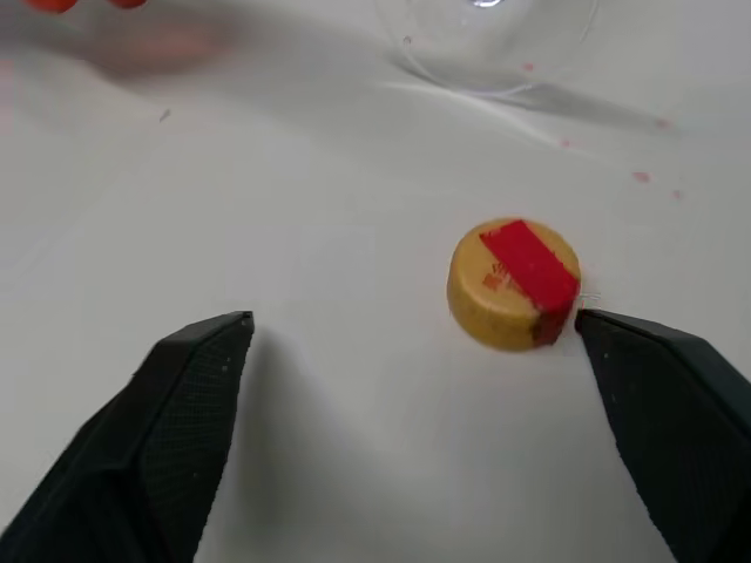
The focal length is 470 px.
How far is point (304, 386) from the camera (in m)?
0.105
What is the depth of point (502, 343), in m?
0.105
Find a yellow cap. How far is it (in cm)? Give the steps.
Location: (501, 316)
Endpoints: (497, 348), (528, 220)
Size in pixels = √((528 - 497)² + (348 - 220)²) = 132 px
True size ≈ 3.0 cm
Distance = focal length × true size / size in pixels = 470 × 3.0 / 132 = 10.7 cm
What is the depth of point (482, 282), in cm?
10.1
